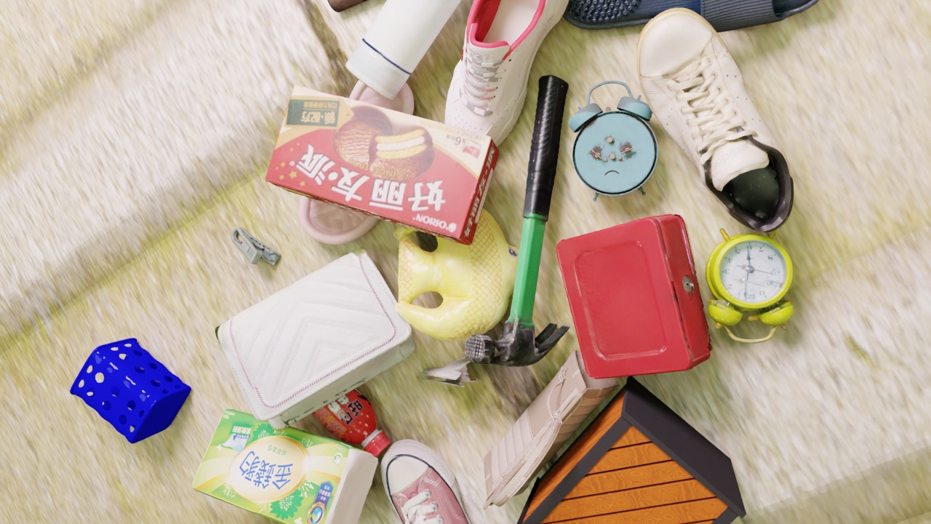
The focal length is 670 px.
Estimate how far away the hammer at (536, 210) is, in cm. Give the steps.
Edges: (566, 81), (487, 364)
Physical size across the line of sight ≈ 32.3 cm
Size in the image = √((566 - 487)² + (364 - 81)²) = 294 px
Depth = focal length × physical size / size in the image = 670 × 32.3 / 294 = 73.6 cm
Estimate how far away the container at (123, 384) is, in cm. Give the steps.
Edges: (89, 355), (171, 423)
Physical size across the line of sight ≈ 14.5 cm
Size in the image = √((171 - 89)² + (423 - 355)²) = 107 px
Depth = focal length × physical size / size in the image = 670 × 14.5 / 107 = 90.8 cm
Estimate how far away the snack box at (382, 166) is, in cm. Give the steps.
Edges: (279, 132), (486, 192)
Physical size across the line of sight ≈ 23.7 cm
Size in the image = √((486 - 279)² + (192 - 132)²) = 216 px
Depth = focal length × physical size / size in the image = 670 × 23.7 / 216 = 73.5 cm
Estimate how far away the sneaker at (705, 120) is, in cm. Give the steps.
Edges: (658, 14), (770, 231)
Physical size across the line of sight ≈ 23.3 cm
Size in the image = √((770 - 658)² + (231 - 14)²) = 244 px
Depth = focal length × physical size / size in the image = 670 × 23.3 / 244 = 64.0 cm
